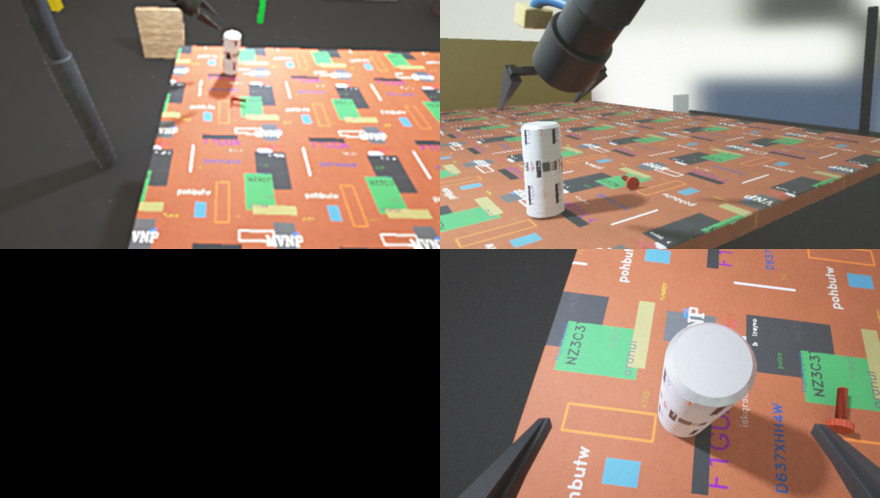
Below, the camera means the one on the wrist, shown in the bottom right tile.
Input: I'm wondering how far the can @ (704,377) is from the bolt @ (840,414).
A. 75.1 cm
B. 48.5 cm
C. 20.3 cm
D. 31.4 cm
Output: C
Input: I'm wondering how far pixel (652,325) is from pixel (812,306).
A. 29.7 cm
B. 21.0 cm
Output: B
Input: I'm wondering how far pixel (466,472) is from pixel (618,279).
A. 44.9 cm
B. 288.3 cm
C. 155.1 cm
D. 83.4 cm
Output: D
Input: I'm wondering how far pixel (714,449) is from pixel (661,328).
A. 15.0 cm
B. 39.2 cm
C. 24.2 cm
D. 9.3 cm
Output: A
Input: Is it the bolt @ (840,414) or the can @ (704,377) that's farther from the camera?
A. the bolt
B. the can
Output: A
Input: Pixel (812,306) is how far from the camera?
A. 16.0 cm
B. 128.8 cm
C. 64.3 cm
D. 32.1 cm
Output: D
